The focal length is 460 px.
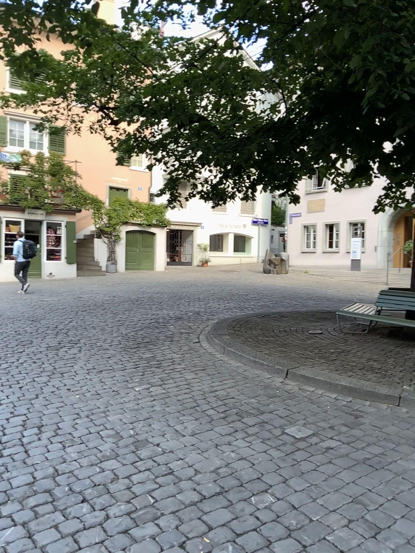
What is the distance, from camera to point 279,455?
3.12 metres

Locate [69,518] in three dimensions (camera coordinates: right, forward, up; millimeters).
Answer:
(-734, 2420, -1285)

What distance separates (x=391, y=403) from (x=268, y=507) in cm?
208

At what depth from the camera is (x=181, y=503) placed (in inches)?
100

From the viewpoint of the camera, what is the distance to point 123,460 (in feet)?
9.95

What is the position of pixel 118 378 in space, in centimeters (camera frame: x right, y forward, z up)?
(-94, 481, -108)

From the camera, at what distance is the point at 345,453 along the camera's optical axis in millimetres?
3170

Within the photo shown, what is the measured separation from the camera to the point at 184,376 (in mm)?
4922

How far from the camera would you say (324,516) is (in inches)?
96.3

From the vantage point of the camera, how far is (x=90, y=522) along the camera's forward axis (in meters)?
2.38

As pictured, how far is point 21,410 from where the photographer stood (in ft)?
12.9

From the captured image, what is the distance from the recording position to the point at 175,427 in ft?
11.7

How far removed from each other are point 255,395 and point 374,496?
1.79 metres

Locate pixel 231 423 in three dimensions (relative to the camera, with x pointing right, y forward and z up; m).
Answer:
(0.18, 3.68, -1.19)
